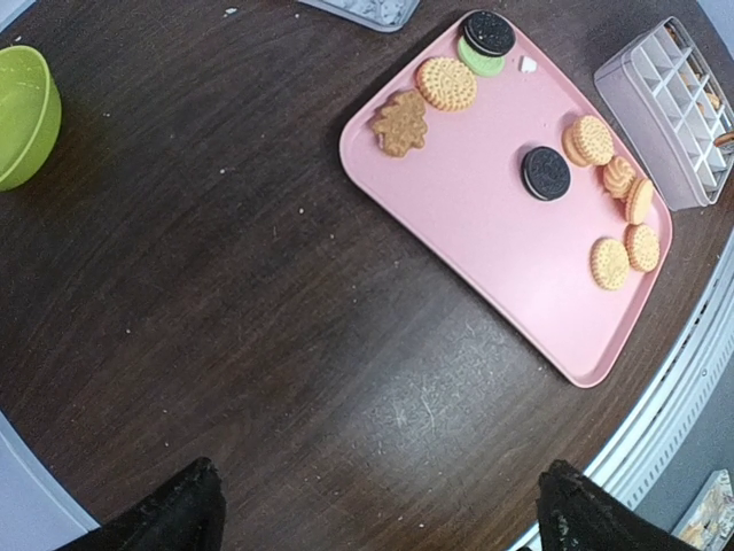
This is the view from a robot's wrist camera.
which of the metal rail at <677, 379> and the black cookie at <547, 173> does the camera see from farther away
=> The metal rail.
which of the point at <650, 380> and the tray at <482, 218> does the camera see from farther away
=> The point at <650, 380>.
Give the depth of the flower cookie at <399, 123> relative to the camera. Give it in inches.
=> 10.2 inches.
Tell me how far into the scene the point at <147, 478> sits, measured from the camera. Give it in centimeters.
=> 23.3 centimeters.
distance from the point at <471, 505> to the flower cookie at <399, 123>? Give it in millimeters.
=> 315 millimeters.
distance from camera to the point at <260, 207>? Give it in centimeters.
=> 25.3 centimeters.
